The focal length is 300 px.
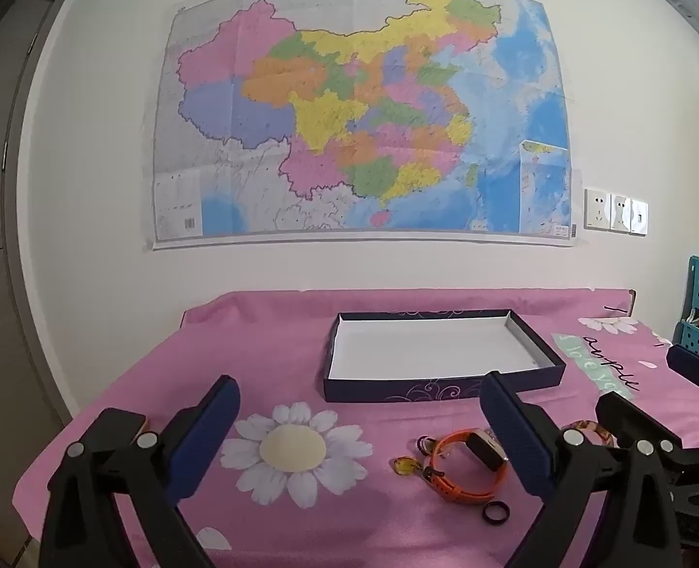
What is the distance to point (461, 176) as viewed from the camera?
1.651 ft

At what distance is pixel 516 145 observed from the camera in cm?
47.6

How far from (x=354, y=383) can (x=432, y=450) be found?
0.367 ft

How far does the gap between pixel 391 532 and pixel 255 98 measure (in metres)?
0.672

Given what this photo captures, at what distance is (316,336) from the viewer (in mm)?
481

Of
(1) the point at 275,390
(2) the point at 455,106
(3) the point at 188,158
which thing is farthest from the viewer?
(3) the point at 188,158

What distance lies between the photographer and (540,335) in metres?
0.426

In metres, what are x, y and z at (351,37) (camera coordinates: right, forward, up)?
(-0.002, 0.438, 0.485)

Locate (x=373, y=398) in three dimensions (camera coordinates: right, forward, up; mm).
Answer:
(25, 312, -126)

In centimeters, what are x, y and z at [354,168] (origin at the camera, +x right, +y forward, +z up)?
(0.8, 51.4, 20.9)

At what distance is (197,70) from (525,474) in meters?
0.773

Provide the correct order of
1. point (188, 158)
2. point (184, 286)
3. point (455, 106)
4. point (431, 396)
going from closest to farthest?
point (431, 396)
point (455, 106)
point (188, 158)
point (184, 286)

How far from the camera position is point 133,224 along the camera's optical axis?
571mm

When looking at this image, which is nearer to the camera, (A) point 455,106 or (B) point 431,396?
(B) point 431,396

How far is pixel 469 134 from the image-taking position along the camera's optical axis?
0.479m

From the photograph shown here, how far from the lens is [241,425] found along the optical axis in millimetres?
272

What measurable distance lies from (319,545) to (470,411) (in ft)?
0.694

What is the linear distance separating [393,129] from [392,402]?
0.449 meters

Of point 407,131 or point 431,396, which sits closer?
point 431,396

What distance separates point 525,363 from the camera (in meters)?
0.359

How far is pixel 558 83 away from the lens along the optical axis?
1.377 ft

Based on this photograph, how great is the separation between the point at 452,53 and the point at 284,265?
21.65 inches

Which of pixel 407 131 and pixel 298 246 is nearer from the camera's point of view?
pixel 407 131
